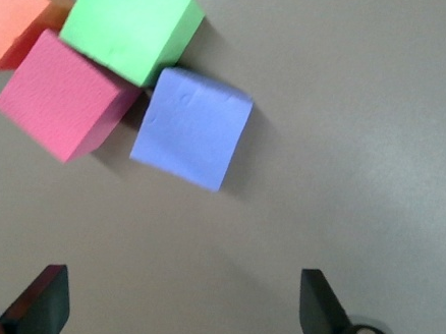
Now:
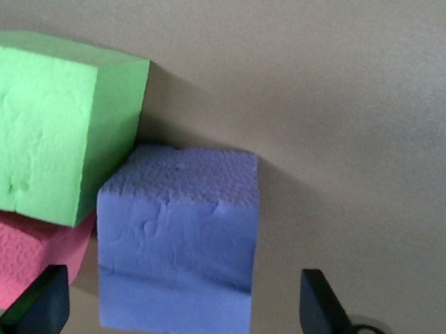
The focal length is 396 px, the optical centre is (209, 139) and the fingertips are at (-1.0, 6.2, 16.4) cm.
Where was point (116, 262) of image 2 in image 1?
[158, 115]
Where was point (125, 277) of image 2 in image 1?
[160, 126]
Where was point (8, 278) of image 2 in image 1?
[83, 108]
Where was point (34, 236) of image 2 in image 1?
[112, 86]
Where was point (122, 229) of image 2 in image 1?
[169, 96]
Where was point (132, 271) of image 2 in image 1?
[166, 124]
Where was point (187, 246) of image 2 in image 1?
[204, 116]
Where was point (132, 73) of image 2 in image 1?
[196, 17]
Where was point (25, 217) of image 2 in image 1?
[112, 72]
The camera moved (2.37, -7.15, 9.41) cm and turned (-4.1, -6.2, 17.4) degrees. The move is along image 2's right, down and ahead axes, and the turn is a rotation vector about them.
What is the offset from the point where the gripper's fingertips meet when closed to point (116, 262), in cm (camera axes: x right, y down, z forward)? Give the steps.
Same point in image 1: (158, 115)
Lens distortion: small
Corrected for the turn = (158, 115) rotated by (4.1, 6.2, -17.4) degrees = (191, 97)
Disparity in y = 97 − 262 = -165 px
Pixels from centre = 97 − 139 = -42 px
Depth = (focal length × move down − pixels from centre × move ahead) ÷ disparity = (396 × (-7.15) − (-42) × 9.41) ÷ (-165) = (-2831.4 − (-395.22)) ÷ (-165) = -2436.18 ÷ (-165) = 14.8 cm
Right of the camera = (x − centre x) × depth ÷ focal length = (116 − 209) × 14.8 ÷ 396 = -3.5 cm
Down from the camera = (y − centre y) × depth ÷ focal length = (262 − 139) × 14.8 ÷ 396 = 4.6 cm
From the fingertips = (right, down, depth) − fingertips = (-3.5, 4.6, 14.8) − (-1.0, 6.2, 16.4) = (-2.5, -1.6, -1.6) cm
Between the fingers? no
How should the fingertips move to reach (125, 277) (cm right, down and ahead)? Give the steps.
Same point in image 1: (160, 126)
Lens distortion: small
Corrected for the turn = (160, 126) rotated by (4.1, 6.2, -17.4) degrees = (196, 107)
Disparity in y = 107 − 277 = -170 px
Pixels from centre = 107 − 139 = -32 px
Depth = (focal length × move down − pixels from centre × move ahead) ÷ disparity = (396 × (-7.15) − (-32) × 9.41) ÷ (-170) = (-2831.4 − (-301.12)) ÷ (-170) = -2530.28 ÷ (-170) = 14.9 cm
Right of the camera = (x − centre x) × depth ÷ focal length = (125 − 209) × 14.9 ÷ 396 = -3.2 cm
Down from the camera = (y − centre y) × depth ÷ focal length = (277 − 139) × 14.9 ÷ 396 = 5.2 cm
From the fingertips = (right, down, depth) − fingertips = (-3.2, 5.2, 14.9) − (-1.0, 6.2, 16.4) = (-2.2, -1.0, -1.5) cm
Between the fingers? maybe
